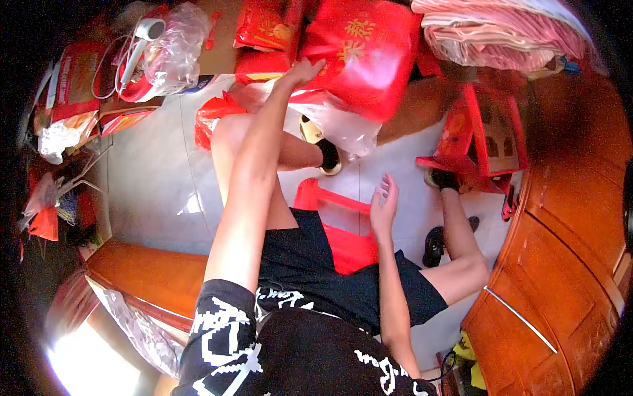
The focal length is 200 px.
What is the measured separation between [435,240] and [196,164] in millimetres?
1269

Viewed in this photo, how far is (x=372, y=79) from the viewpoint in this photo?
0.41 meters

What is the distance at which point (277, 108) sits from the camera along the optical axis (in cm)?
29.6

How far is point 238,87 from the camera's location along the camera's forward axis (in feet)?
2.17

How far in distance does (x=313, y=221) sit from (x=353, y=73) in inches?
15.24

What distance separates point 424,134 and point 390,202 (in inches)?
18.82

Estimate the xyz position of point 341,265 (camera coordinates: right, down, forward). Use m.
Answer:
(0.039, 0.173, 0.588)

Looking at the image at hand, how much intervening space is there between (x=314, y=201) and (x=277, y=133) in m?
0.45

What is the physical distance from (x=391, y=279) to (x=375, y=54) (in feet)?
1.83

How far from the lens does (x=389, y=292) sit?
1.424 feet

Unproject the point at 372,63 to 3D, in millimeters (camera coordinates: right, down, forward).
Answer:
(108, -351, 401)

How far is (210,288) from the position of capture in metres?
0.17

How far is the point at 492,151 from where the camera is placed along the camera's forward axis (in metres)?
0.52

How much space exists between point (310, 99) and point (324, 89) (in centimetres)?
7.7

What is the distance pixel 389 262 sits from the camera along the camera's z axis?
0.47 metres

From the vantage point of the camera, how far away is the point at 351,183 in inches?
33.67

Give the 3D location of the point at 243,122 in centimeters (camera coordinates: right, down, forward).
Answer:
(-13.7, -13.4, 28.7)

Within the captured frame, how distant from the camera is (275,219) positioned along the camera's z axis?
0.42 meters
